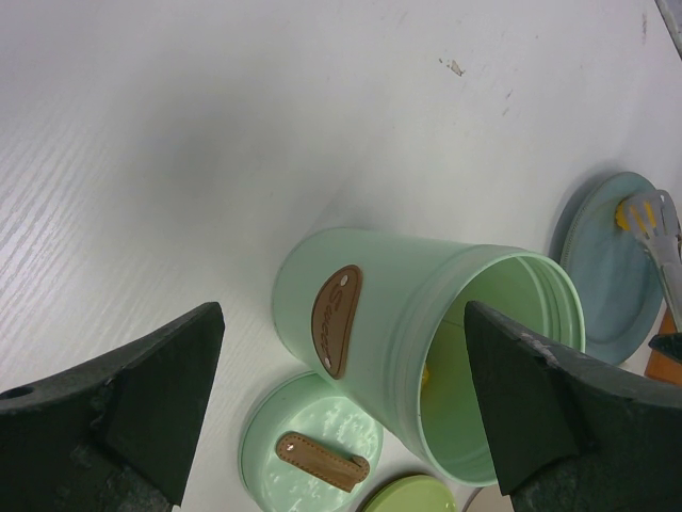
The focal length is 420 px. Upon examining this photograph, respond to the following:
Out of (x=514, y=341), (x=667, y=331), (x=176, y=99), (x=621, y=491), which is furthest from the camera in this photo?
(x=667, y=331)

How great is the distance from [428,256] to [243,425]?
0.607 feet

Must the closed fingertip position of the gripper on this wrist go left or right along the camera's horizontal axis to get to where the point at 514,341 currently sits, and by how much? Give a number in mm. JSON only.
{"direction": "right", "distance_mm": 44}

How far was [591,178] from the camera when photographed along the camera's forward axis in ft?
1.46

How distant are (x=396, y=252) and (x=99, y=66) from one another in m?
0.18

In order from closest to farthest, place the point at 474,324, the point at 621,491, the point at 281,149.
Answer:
the point at 621,491, the point at 474,324, the point at 281,149

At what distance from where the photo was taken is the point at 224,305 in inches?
10.48

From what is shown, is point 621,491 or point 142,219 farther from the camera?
point 142,219

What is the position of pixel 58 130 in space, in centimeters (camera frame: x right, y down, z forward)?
(-15.0, -6.4, 21.3)

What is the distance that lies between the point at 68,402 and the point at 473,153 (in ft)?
1.14

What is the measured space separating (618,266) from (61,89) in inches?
21.29

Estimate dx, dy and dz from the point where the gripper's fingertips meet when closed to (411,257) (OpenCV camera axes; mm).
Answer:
(32, -18, 42)

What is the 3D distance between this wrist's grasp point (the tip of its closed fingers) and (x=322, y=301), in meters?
0.07

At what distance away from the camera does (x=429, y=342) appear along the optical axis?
0.16 meters

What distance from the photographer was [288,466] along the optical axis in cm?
27.5

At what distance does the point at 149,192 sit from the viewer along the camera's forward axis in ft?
0.78

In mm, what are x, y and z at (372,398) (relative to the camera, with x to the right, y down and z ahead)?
(11, 63, 183)

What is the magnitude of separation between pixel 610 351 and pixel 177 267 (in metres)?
0.48

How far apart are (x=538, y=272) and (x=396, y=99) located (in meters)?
0.18

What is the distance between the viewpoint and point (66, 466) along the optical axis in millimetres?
67

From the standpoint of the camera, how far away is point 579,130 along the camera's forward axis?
42.5cm

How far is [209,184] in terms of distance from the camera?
0.25 metres

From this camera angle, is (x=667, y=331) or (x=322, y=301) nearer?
(x=322, y=301)

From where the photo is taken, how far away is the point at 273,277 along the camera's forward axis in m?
0.28

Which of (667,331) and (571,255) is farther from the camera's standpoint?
(667,331)

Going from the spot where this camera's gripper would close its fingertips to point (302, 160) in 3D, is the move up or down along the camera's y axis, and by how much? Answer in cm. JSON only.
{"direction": "up", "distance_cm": 8.3}

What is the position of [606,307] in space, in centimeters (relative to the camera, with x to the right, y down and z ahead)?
(29.9, 6.0, 47.4)
